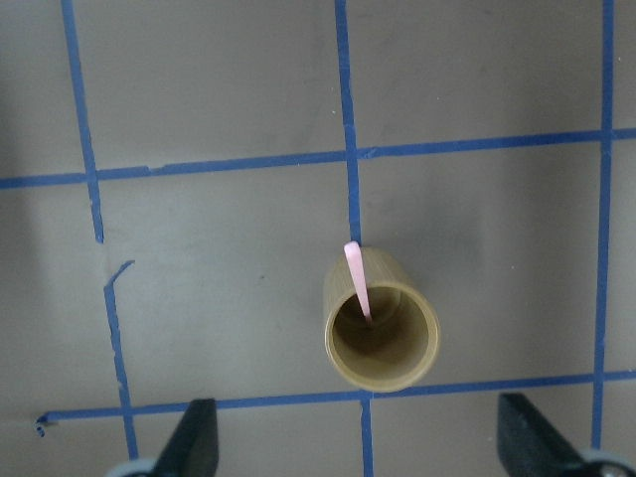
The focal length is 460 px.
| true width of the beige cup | 77 millimeters |
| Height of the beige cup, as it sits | 127 millimeters |
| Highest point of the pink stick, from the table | 129 millimeters |
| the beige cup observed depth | 376 millimeters |
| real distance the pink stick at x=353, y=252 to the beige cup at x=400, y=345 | 90 millimeters |
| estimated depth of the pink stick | 412 millimeters |
